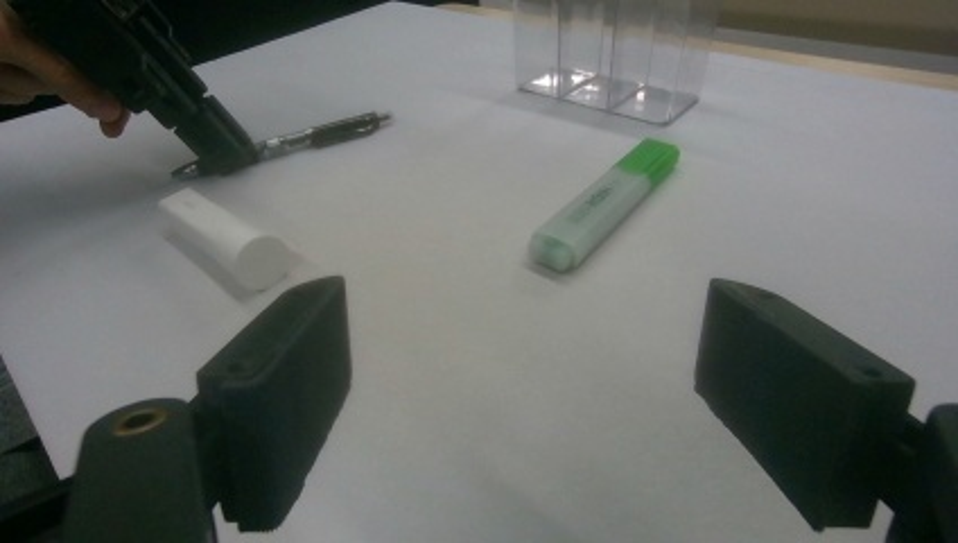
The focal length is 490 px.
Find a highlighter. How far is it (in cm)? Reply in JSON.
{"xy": [572, 231], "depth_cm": 22.4}
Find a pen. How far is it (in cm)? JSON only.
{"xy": [358, 127], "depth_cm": 34.8}
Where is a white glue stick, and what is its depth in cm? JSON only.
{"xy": [251, 254], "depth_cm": 21.9}
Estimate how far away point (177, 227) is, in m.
0.258
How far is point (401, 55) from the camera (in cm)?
47.5
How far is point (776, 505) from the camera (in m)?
0.143
